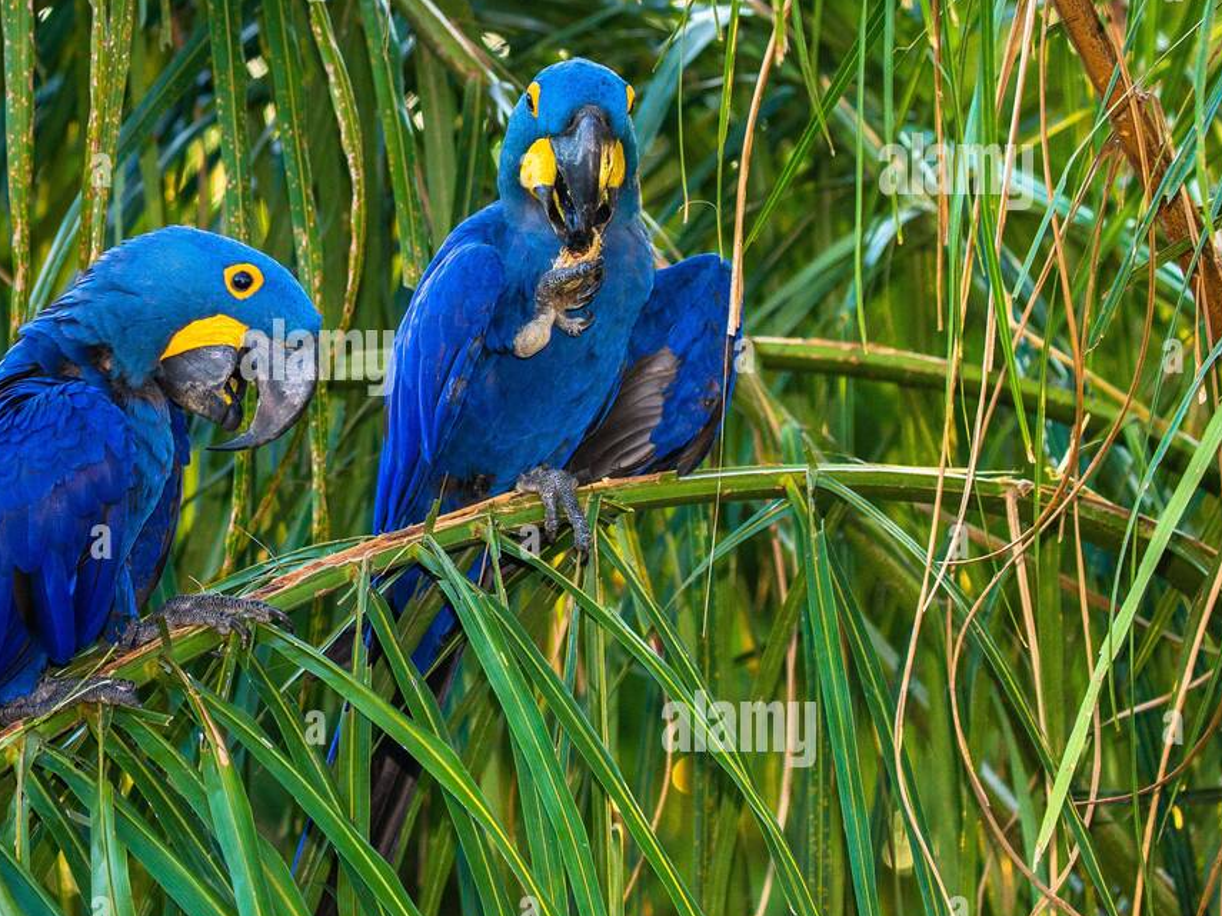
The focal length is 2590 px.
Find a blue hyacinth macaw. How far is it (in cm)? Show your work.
Position in the image: (545, 350)
Edges: (378, 840), (628, 87)
Span in pixels = √((628 - 378)² + (840 - 87)²) = 793 px
Real span ≈ 46.0 cm
Distance from the camera = focal length × real span / span in pixels = 2590 × 46.0 / 793 = 150.2 cm
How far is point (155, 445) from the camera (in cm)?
141.9
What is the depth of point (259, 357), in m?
1.383
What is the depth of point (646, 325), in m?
1.571
